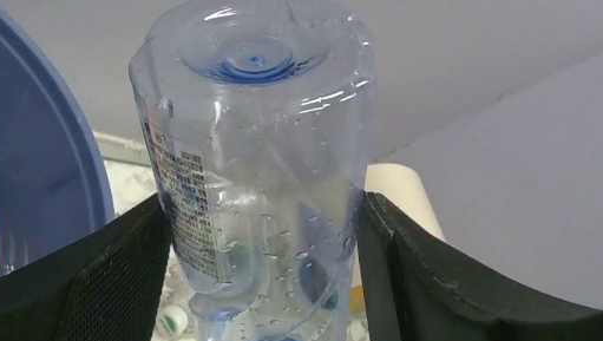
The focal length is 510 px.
the depth at the point at column 508, row 39?

roughly 0.742 m

whether the point at column 105, row 339 is farther from the viewer than the point at column 579, row 27
True or false?

false

Of the point at column 214, row 198 and the point at column 417, row 86, which is a longer way from the camera?

the point at column 417, row 86

Work out how far the point at column 191, row 50 is from the camera's viewpoint.

roughly 0.119 m

Distance from the point at column 191, row 50 to the point at column 105, row 339?

roughly 0.065 m

